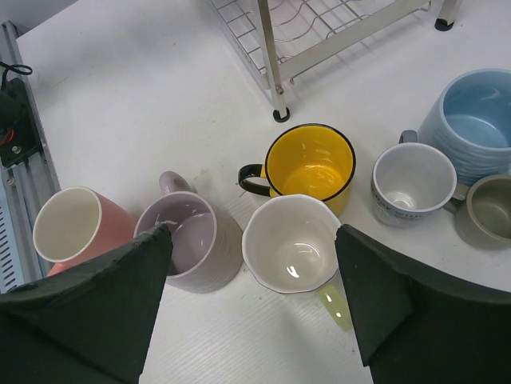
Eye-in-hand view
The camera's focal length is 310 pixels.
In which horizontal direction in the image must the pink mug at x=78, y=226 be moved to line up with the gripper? right
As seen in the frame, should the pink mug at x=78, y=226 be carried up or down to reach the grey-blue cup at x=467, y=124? up
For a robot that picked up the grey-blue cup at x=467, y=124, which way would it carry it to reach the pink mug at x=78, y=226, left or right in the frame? left
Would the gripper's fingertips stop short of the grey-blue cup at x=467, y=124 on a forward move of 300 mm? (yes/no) no
